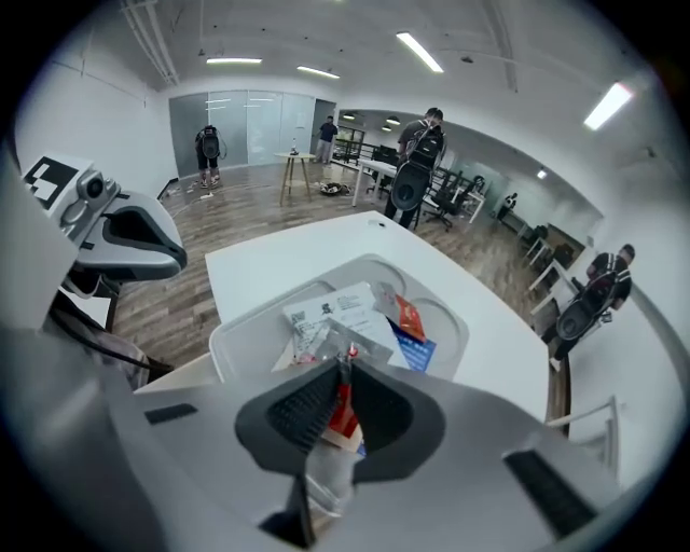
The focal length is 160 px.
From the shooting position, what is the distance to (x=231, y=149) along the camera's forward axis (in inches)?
125.36

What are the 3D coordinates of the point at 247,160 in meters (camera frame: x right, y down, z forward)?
(-2.842, -3.413, 3.636)

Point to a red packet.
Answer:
[340,409]

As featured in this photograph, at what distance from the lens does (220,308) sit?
232 millimetres

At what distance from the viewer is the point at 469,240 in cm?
266.1

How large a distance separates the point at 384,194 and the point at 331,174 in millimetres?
1689

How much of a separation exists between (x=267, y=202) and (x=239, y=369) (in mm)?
2729

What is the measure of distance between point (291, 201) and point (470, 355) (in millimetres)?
2778

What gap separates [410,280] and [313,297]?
0.450ft

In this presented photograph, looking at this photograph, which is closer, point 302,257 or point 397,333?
point 397,333

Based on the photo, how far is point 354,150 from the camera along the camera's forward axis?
465.8 cm

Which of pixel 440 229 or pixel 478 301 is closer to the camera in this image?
pixel 478 301

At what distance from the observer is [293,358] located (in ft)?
0.402

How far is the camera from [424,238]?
226.2 centimetres

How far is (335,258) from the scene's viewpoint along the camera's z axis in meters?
0.377

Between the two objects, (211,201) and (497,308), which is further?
(211,201)

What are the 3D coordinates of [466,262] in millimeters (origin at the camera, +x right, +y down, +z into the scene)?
(1755, -240, 2070)

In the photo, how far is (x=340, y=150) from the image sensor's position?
186.10 inches
